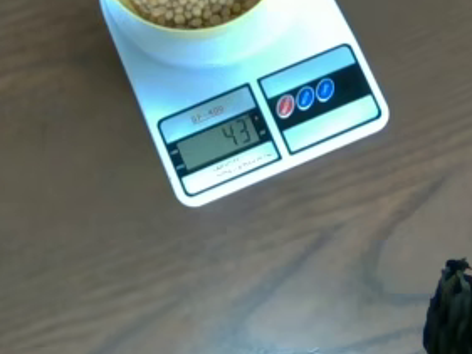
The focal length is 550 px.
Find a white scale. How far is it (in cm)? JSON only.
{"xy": [252, 114], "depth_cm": 36.3}
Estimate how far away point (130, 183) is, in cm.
37.8
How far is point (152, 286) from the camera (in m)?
0.36
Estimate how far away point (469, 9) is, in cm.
38.9
